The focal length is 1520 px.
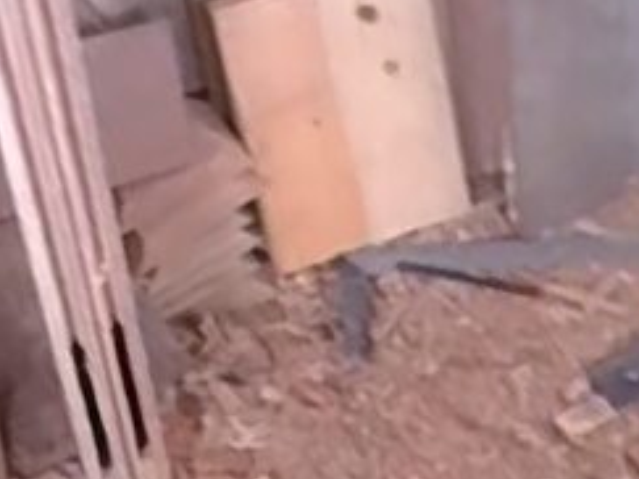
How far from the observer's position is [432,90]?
4.764 ft

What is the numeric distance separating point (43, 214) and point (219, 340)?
35.9cm

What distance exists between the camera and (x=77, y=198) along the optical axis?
44.47 inches

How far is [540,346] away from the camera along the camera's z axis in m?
1.413

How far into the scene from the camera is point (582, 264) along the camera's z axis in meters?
1.472

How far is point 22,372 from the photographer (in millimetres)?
1366

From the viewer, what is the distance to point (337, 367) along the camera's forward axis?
1422mm

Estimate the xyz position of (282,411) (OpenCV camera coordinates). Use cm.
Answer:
(-3.4, 15.7, 139.0)

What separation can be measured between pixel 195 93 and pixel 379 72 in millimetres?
176

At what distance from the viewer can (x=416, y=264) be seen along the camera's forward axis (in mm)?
1480

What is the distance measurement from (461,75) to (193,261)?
0.312 metres

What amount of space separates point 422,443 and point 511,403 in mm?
85

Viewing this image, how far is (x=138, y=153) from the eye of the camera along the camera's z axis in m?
1.367

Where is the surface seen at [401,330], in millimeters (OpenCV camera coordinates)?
(74, 84, 1436)

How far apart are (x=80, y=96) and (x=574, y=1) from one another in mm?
556

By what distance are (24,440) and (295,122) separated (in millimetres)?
389

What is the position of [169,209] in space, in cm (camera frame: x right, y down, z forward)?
(-13.8, -2.8, 139.2)

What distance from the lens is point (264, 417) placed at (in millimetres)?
1390
